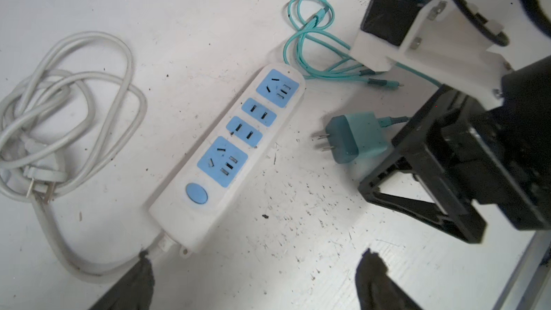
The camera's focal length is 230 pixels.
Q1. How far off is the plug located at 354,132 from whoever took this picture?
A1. approx. 224 mm

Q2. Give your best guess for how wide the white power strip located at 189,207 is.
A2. approx. 51 mm

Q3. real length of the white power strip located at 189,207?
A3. approx. 188 mm

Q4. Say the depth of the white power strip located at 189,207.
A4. approx. 191 mm

